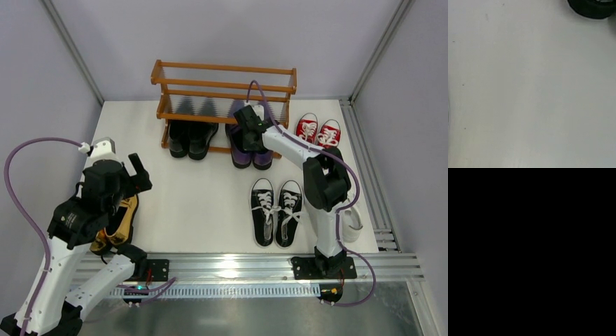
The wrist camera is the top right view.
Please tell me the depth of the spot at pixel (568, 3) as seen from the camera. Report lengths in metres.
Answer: about 0.482 m
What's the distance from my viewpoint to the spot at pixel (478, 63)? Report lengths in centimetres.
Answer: about 43.8 cm
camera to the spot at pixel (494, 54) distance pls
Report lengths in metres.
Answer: about 0.445 m
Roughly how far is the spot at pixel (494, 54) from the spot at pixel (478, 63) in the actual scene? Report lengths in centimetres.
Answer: about 2.5 cm
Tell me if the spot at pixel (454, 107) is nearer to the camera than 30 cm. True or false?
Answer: false
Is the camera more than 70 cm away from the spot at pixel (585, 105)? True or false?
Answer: false
